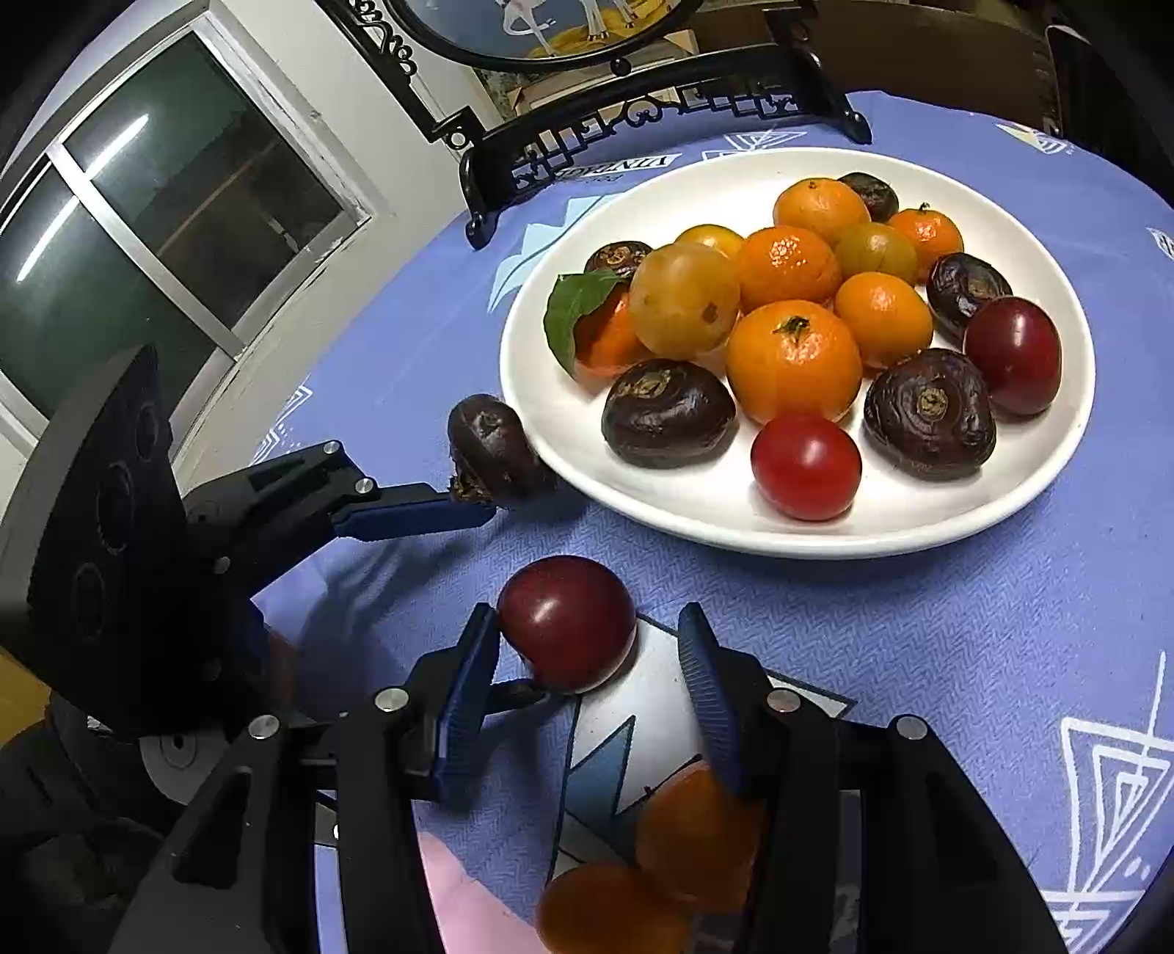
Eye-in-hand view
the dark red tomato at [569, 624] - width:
3.5 cm
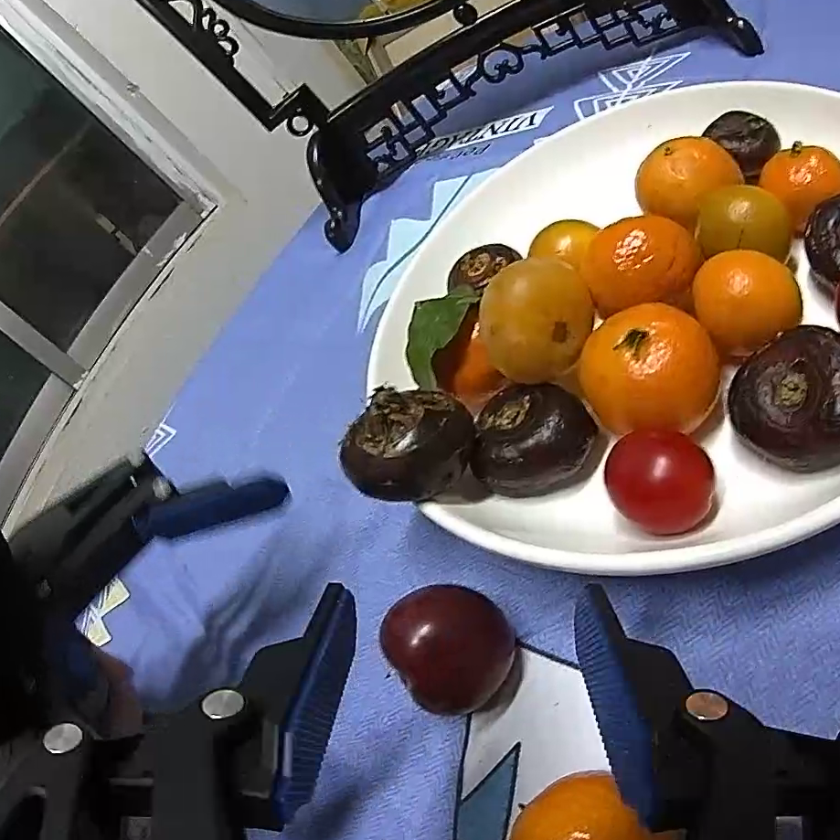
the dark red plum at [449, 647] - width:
3.6 cm
